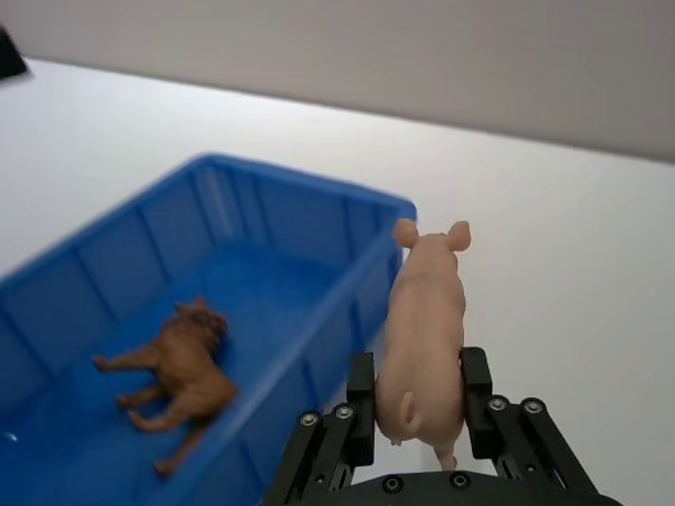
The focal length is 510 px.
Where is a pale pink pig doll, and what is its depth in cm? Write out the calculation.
Position in the image: (425, 322)
Edges: (384, 341), (464, 345)
Apparent size = sqrt((464 - 384)^2 + (345 - 341)^2) = 80 px
Real size: about 2.7 cm
Distance = focal length * real size / apparent size = 510 * 2.7 / 80 = 17.2 cm
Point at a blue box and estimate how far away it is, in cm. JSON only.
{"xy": [73, 279], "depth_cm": 29.7}
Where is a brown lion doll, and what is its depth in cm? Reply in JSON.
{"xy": [177, 373], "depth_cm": 26.8}
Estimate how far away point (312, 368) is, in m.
0.253
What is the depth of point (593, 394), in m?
0.288
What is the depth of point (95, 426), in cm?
27.5
